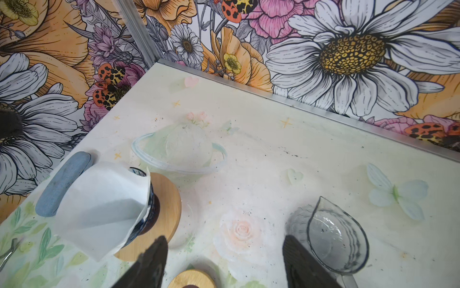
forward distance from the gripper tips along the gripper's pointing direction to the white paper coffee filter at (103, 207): 10.3 cm
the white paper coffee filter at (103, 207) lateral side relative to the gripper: left
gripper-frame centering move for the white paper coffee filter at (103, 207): 16.3 cm to the left and 7.2 cm down
